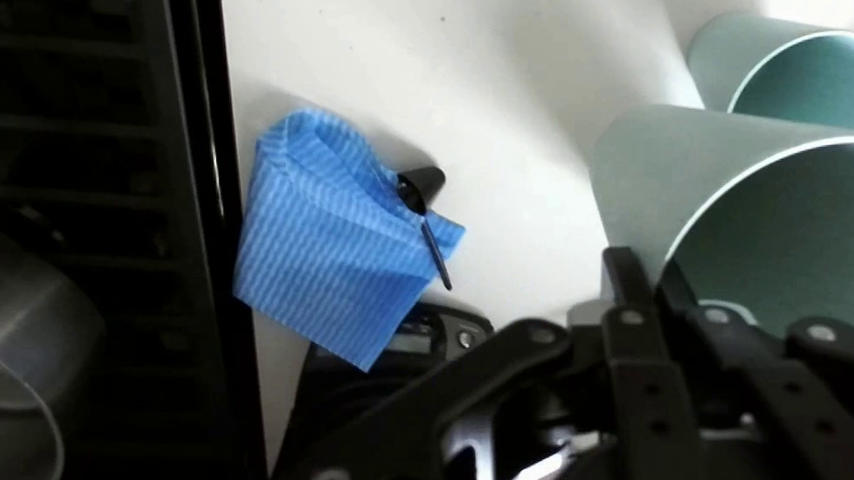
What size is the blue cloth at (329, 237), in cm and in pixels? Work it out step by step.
True span ≈ 14.7 cm
Edges: (250, 180), (416, 300)
Apparent span = sqrt((416 - 250)^2 + (300 - 180)^2) = 205 px
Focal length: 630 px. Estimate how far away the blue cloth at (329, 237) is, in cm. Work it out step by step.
Depth = focal length * true span / apparent span = 630 * 14.7 / 205 = 45.2 cm
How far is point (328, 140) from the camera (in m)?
0.429
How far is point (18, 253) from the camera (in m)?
0.431
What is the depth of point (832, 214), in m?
0.212
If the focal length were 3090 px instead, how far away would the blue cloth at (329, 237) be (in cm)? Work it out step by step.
Depth = focal length * true span / apparent span = 3090 * 14.7 / 205 = 221.6 cm
